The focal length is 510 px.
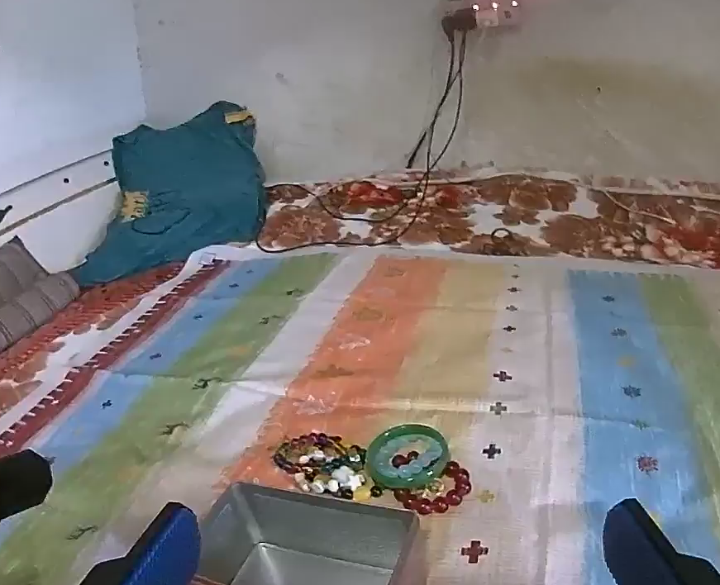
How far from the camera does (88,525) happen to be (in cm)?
37.8

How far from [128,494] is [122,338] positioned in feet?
1.252

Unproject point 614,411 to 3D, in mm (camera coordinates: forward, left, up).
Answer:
(451, -253, -113)

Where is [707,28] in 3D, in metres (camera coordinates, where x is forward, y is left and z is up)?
(0.790, -0.704, 0.606)

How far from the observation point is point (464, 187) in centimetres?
111.0

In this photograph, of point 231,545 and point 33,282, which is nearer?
point 231,545

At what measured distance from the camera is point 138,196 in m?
1.170

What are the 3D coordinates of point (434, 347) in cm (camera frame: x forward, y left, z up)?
(60.4, -8.9, -6.6)

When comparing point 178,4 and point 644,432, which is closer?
point 644,432

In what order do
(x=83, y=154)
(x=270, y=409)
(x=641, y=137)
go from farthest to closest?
(x=83, y=154) > (x=641, y=137) > (x=270, y=409)

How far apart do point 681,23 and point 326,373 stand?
1.011 metres

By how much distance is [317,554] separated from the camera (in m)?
0.343

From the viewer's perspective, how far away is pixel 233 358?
2.078ft

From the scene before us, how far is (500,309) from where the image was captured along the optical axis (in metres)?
0.674

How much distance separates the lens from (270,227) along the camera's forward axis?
1098mm

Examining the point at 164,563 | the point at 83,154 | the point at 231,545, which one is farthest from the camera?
the point at 83,154

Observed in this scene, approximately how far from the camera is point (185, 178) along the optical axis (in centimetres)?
118.9

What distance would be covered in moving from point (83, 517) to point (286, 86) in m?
1.113

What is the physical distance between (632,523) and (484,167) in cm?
111.1

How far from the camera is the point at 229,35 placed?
4.008 feet

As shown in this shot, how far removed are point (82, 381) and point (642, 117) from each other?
3.778 ft

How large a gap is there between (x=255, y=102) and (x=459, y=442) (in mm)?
1119
